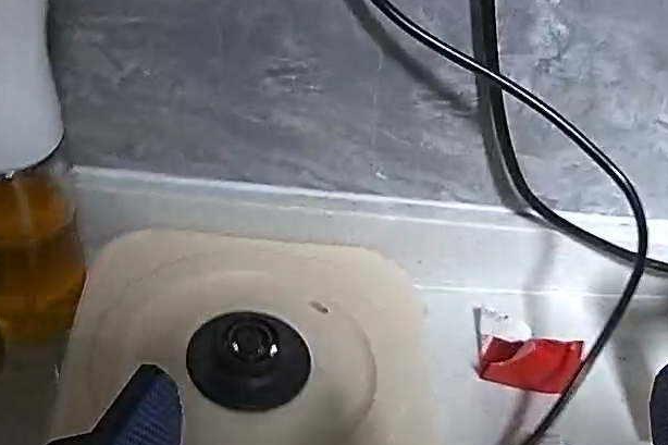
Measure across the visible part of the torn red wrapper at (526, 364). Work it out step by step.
Real span ≈ 5.4 cm
Opposite edges: (479, 361), (578, 368)
Span in the image = √((578 - 479)² + (368 - 361)²) = 99 px
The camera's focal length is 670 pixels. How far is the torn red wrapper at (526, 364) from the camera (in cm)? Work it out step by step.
Distance = focal length × real span / span in the image = 670 × 5.4 / 99 = 36.5 cm
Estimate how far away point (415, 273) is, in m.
0.383
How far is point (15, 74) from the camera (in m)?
0.222
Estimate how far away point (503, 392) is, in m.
0.341
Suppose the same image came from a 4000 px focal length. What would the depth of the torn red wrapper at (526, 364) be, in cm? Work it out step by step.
Distance = focal length × real span / span in the image = 4000 × 5.4 / 99 = 218.2 cm
